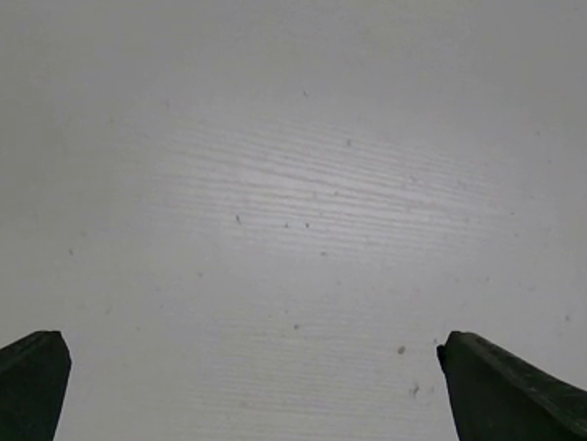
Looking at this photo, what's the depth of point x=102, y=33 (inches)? 14.8 in
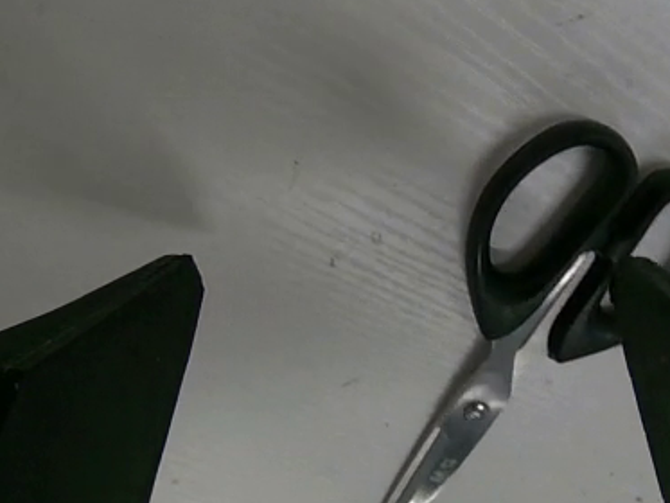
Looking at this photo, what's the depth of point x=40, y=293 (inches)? 6.8 in
